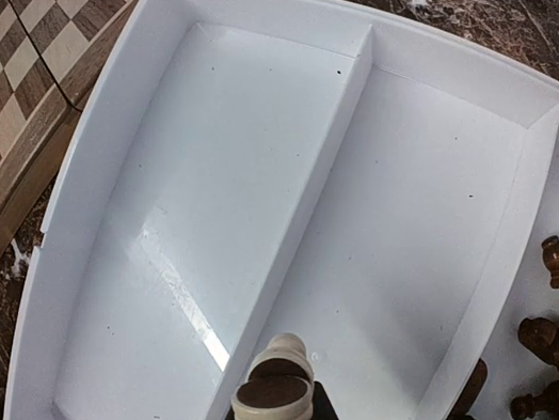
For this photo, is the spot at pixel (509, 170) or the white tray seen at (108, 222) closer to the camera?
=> The spot at pixel (509, 170) is nearer the lens.
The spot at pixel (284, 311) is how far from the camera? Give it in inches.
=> 6.0 in from the camera.
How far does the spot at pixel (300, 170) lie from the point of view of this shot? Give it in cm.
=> 15.8 cm, roughly.
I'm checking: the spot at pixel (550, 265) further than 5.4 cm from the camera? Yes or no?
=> Yes
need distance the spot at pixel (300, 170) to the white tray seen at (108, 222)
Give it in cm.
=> It's about 10.3 cm.
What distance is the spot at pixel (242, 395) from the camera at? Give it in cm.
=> The camera is 6.7 cm from the spot at pixel (242, 395).
